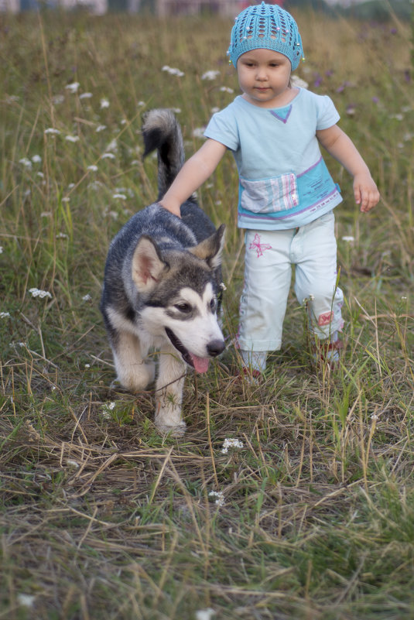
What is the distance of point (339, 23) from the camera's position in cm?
1052

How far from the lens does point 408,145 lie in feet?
20.7

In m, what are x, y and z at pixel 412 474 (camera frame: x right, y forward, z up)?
(0.87, 2.71, -0.69)

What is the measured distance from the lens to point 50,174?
4.80m

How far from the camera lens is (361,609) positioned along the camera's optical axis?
1.97 metres

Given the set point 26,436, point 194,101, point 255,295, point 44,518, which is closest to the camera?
point 44,518

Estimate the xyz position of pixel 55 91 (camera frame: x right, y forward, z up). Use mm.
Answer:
(-1308, 5527, 1882)

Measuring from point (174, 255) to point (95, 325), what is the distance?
4.31 feet

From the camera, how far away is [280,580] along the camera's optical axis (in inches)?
81.2

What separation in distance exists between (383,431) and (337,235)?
85.4 inches

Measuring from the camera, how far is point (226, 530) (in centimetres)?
242

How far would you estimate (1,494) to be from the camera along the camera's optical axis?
8.40ft

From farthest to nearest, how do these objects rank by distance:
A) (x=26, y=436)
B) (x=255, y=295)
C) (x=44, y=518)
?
(x=255, y=295) > (x=26, y=436) > (x=44, y=518)

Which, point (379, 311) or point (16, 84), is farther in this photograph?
point (16, 84)

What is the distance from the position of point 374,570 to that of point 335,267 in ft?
6.30

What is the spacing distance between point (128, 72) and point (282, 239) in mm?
2684

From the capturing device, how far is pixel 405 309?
426 cm

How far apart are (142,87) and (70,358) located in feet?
11.0

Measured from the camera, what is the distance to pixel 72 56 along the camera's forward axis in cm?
611

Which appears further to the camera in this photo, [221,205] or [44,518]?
[221,205]

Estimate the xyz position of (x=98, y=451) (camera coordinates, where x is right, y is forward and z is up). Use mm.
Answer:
(-497, 2941, -650)

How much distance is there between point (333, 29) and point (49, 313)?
312 inches

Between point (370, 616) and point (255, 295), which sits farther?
point (255, 295)
